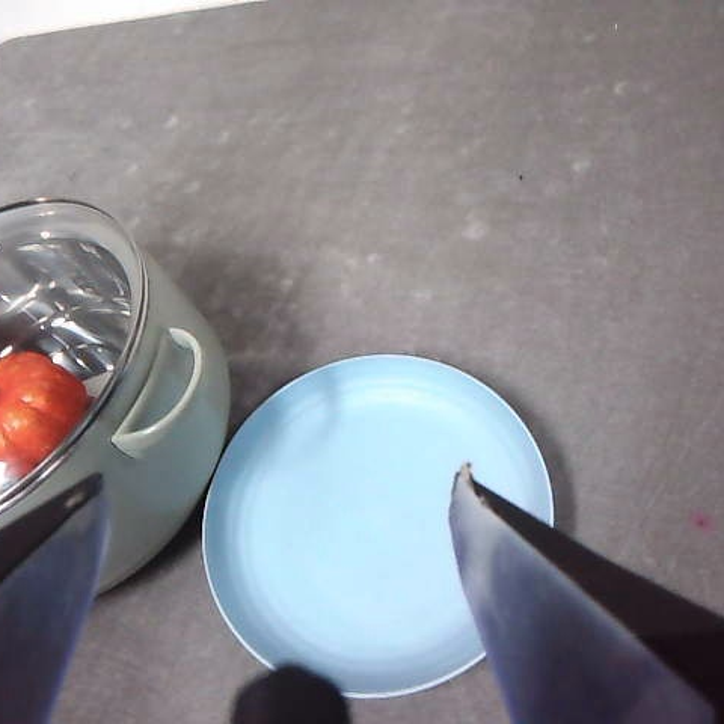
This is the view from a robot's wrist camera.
Question: is the gripper right of the pumpkin at (17, 409)
Answer: Yes

Question: Camera-to-pumpkin at (17, 409) range? Use a full sentence.
Answer: In camera coordinates, the pumpkin at (17, 409) has a depth of 16.0 in.

